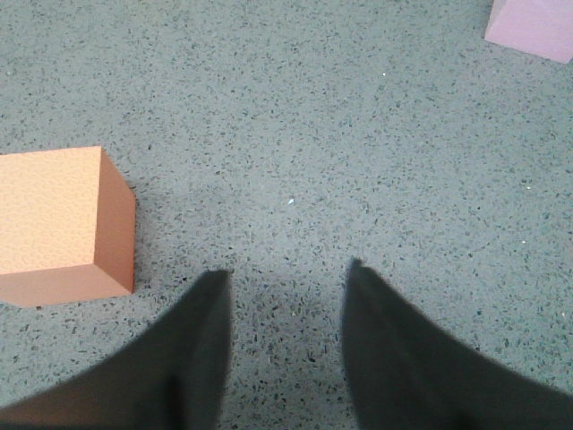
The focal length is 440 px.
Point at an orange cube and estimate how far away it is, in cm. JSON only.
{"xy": [66, 202], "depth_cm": 20.2}
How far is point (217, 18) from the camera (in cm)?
33.6
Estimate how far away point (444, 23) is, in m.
0.341
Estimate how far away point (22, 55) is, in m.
0.316
